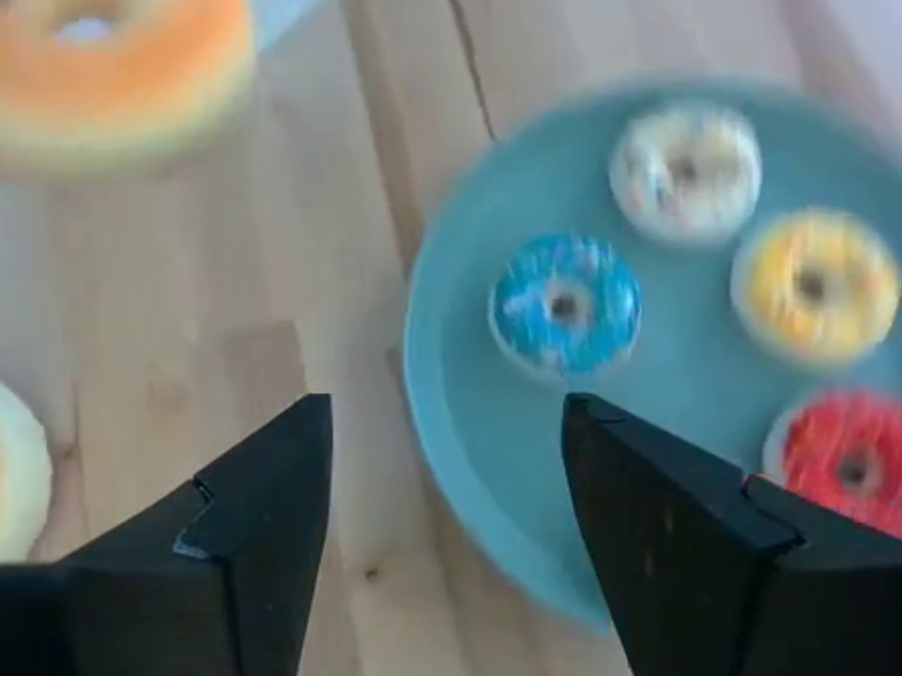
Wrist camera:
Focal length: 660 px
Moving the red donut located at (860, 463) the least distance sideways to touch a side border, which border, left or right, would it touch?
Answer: Right.
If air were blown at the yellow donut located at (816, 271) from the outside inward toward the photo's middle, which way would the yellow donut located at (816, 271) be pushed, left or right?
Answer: Left.
